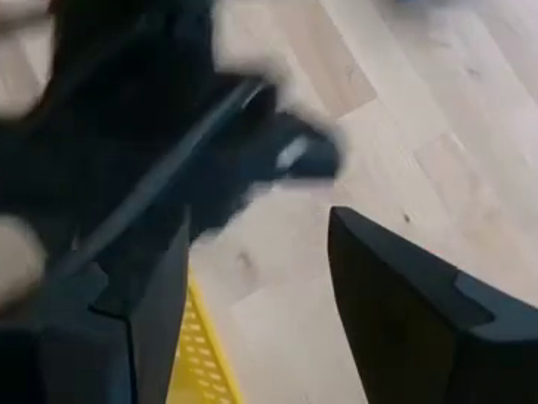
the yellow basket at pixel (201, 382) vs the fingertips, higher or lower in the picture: lower
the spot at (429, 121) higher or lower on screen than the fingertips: higher
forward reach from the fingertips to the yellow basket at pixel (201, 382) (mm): 121
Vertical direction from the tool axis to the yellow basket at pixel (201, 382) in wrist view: down
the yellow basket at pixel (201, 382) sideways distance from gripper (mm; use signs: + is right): -21
